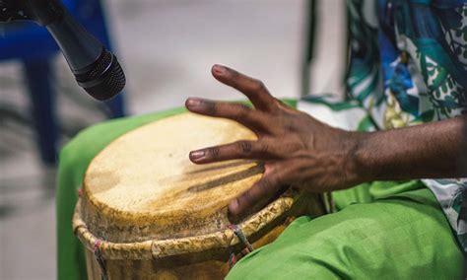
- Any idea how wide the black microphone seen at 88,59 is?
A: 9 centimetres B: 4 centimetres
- B
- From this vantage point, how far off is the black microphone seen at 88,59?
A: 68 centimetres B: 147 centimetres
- B
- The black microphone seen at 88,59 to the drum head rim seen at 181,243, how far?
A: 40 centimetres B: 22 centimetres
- B
